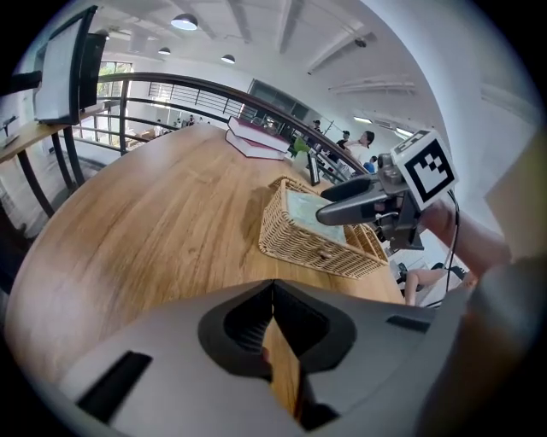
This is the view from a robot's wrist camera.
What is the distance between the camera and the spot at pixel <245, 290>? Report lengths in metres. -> 0.083 metres
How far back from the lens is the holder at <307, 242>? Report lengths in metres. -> 0.189 metres
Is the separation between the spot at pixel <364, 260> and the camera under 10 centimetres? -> Nope
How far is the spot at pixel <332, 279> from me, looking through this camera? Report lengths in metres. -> 0.248 metres
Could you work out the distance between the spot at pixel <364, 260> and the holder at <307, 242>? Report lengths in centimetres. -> 14.5 centimetres
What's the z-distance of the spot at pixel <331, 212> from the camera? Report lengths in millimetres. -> 167 millimetres
